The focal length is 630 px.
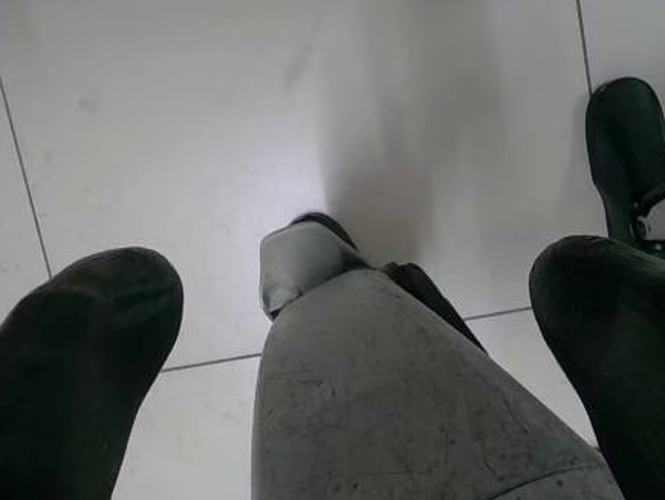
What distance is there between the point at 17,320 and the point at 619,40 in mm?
641

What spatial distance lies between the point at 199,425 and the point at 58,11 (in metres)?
0.427

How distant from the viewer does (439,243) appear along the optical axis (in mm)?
616

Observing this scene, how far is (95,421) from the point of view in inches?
2.86

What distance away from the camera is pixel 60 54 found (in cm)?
57.0

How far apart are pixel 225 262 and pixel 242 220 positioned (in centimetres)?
4.5

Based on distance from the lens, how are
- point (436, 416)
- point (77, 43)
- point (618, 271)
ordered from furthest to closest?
point (77, 43) > point (436, 416) > point (618, 271)

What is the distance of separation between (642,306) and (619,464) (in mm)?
23

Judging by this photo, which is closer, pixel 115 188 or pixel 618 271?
pixel 618 271

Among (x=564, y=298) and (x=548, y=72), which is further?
(x=548, y=72)

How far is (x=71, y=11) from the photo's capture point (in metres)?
0.563

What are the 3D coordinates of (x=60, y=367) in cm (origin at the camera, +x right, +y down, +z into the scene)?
(-3.0, 1.3, 6.7)

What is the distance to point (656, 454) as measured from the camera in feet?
0.242

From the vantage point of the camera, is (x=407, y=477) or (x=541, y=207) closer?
(x=407, y=477)

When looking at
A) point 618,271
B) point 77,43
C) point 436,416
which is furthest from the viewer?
point 77,43

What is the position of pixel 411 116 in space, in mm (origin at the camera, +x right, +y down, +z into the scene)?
(74, -126, 591)

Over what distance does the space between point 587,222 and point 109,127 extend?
470 millimetres

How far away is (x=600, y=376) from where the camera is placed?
87 millimetres

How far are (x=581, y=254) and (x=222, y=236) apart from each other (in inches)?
20.81

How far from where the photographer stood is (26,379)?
0.207ft

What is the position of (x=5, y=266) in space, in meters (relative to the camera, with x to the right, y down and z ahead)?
(-0.322, 0.017, 0.598)

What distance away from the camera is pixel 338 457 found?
12.6cm

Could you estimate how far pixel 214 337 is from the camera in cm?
62.4
